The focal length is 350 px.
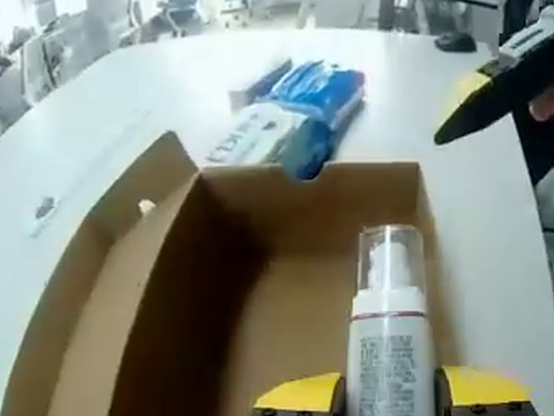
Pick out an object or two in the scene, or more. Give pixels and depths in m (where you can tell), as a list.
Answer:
- bottle [385, 390]: 0.093 m
- wipe packs [283, 120]: 0.327 m
- white table [34, 193]
- open shoe box [192, 335]: 0.211 m

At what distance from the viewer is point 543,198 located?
0.926 ft

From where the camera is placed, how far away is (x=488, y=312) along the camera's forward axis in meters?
0.216

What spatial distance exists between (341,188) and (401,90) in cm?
33.5

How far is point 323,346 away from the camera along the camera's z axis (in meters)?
0.225

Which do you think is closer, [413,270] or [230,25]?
[413,270]

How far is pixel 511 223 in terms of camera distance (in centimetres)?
27.0

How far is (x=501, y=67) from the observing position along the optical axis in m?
0.150

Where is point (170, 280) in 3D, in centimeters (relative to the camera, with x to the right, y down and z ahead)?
(-6.4, 4.1, 19.9)

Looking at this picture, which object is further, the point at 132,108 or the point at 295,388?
the point at 132,108

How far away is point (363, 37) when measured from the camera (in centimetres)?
72.0

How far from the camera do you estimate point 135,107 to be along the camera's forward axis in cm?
60.1

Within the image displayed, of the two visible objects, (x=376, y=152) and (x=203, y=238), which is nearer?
(x=203, y=238)

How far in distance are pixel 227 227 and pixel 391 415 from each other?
200 mm

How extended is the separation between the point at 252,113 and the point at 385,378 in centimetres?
29.4

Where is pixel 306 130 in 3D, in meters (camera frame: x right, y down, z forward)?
(0.027, -0.074, 0.332)

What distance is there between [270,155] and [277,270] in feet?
0.307

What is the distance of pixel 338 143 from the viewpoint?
400 millimetres
